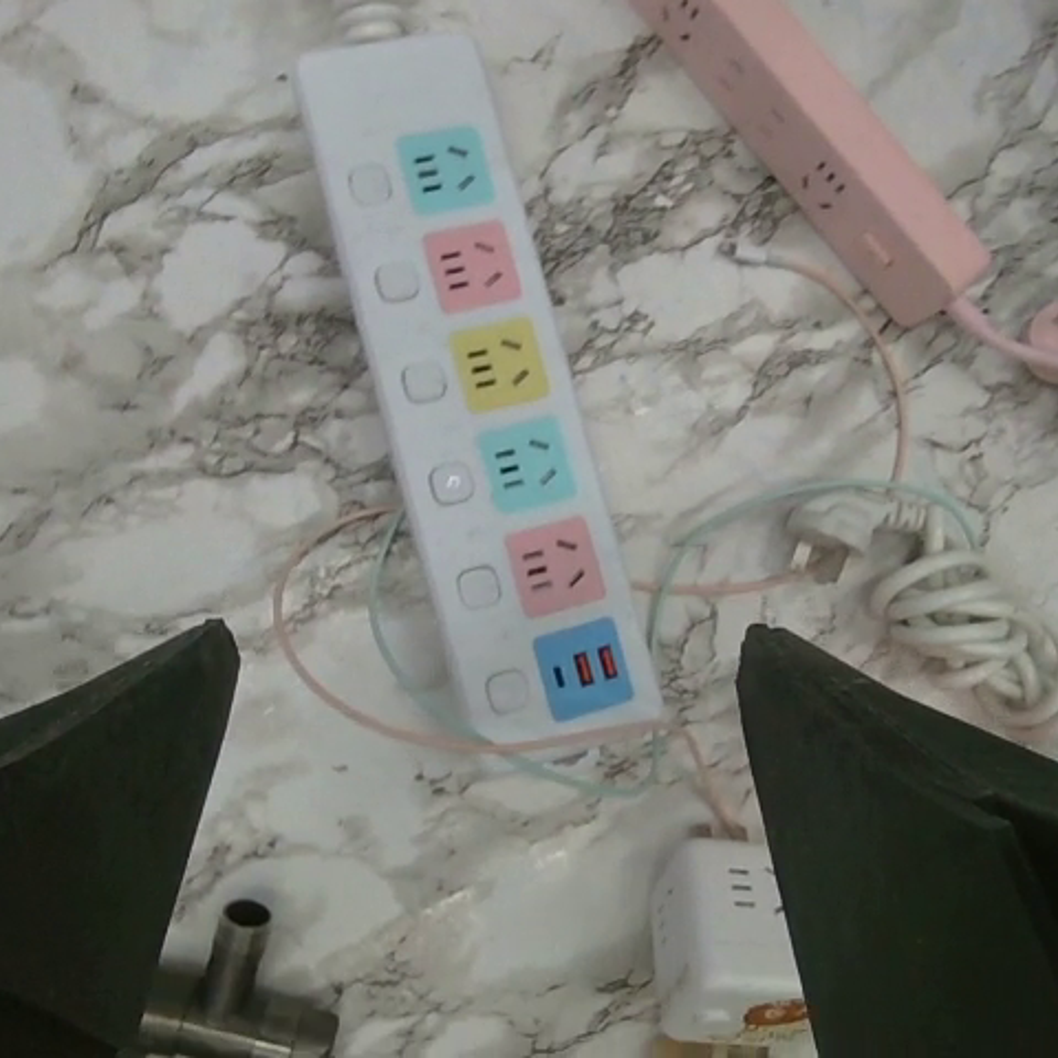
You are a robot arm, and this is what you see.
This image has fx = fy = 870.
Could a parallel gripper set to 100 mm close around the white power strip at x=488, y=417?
yes
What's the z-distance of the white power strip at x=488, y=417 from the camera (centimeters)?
34.5 cm, roughly.
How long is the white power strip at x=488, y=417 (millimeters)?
That's around 289 mm.
